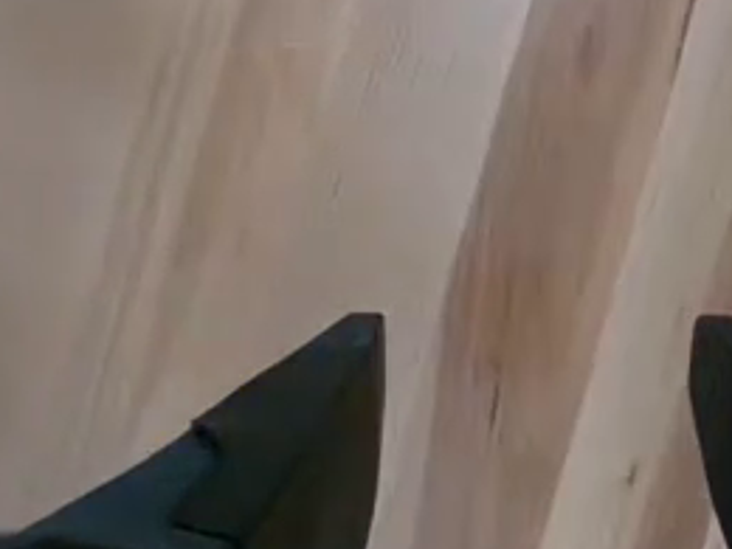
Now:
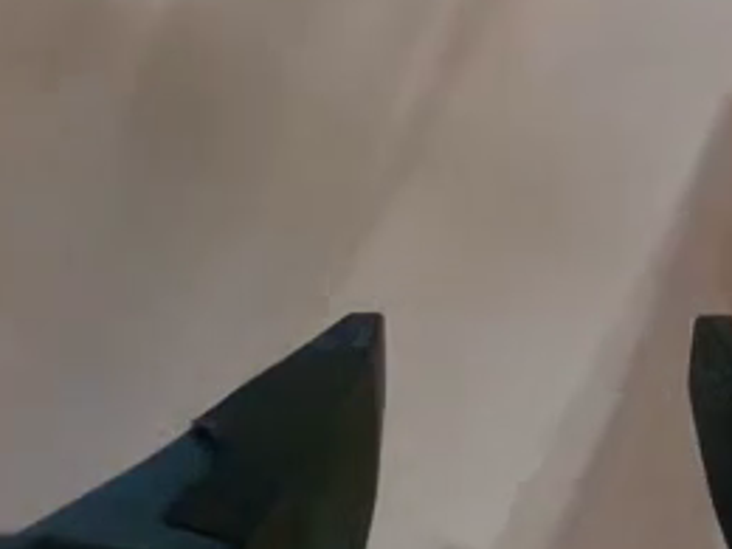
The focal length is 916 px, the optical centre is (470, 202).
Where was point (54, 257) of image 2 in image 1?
out of view
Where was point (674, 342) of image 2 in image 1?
[456, 474]
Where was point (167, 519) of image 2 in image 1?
on the gripper
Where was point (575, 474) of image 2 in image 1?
out of view
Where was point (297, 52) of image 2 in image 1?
[32, 267]
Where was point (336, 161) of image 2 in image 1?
[89, 365]
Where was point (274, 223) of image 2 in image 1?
[37, 437]
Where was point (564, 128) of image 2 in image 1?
[306, 290]
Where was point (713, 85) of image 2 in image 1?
[442, 223]
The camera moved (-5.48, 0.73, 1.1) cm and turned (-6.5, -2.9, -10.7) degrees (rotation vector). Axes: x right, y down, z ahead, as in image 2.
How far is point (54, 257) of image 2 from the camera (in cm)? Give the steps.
In image 1: out of view, so can't triangulate
Depth ≈ 22.3 cm
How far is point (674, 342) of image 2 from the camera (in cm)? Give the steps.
In image 1: (456, 474)
Lens distortion: small
With the camera's turn undone = (456, 474) rotated by (6.5, 2.9, 10.7) degrees = (463, 362)
Parallax in x = 463 - 674 = -211 px
Pixels from centre = 463 - 470 = -7 px
Depth = (focal length · move right - pixels from centre · move ahead) / parallax = (916 · (-5.48) - (-7) · 1.1) / (-211) = (-5019.68 - (-7.7)) / (-211) = -5011.98 / (-211) = 23.8 cm
